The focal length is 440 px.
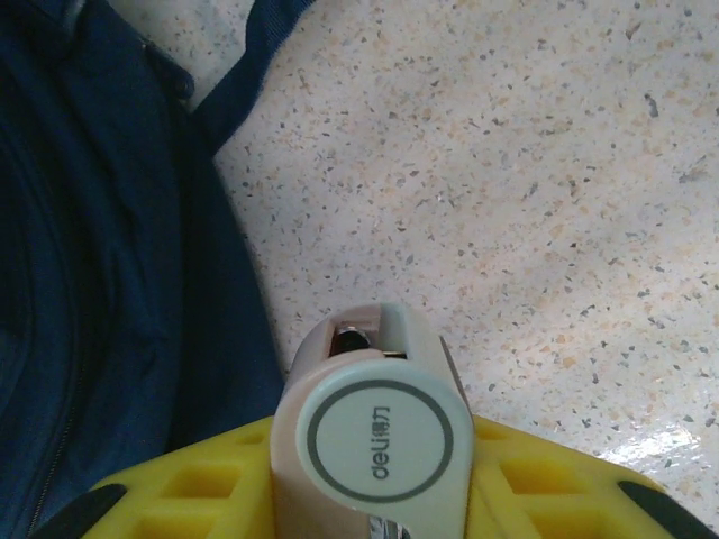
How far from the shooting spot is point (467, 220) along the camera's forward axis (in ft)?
0.544

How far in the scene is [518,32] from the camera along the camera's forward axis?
0.492 ft

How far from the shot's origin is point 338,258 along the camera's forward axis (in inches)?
7.53

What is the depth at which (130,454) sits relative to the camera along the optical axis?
152mm

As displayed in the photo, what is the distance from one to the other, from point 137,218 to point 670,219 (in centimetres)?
18.3

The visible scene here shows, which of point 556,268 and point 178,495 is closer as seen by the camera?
point 178,495

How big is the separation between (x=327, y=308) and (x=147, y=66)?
0.133 m

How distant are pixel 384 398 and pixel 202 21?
21.2 cm

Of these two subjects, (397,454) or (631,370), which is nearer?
(397,454)

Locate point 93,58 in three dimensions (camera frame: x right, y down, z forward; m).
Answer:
(-0.115, -0.092, 0.186)

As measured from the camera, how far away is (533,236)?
15.7 cm

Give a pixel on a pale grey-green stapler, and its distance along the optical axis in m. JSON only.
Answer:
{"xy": [376, 432], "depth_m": 0.064}

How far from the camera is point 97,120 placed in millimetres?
176

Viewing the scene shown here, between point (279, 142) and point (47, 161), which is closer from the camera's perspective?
point (47, 161)

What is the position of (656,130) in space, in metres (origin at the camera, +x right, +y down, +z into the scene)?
(0.093, -0.045, 0.137)

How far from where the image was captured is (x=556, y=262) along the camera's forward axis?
0.155m

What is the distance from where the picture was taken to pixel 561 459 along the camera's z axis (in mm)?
69

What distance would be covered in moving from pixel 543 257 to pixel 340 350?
10.9cm
